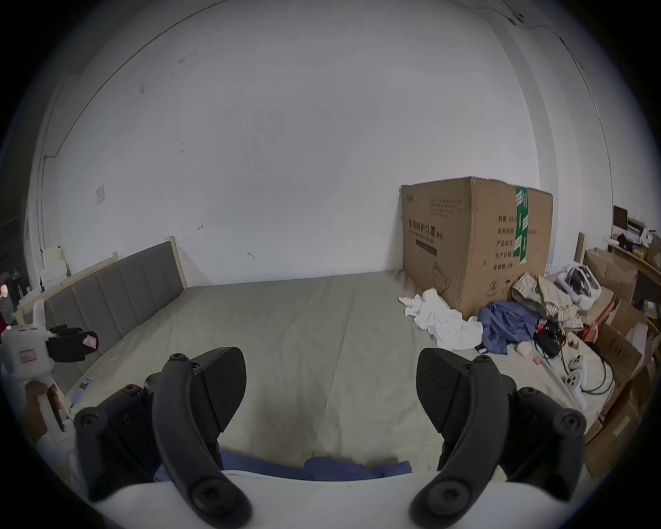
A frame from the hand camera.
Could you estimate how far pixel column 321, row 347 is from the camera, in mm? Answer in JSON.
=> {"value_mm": 576}
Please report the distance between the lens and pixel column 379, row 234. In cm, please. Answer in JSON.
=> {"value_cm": 111.4}
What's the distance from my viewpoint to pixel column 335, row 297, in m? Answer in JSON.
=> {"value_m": 0.892}
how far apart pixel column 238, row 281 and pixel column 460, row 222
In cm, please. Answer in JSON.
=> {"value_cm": 125.5}
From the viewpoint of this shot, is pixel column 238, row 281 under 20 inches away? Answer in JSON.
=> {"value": false}
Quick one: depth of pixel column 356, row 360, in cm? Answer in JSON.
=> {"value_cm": 50.6}
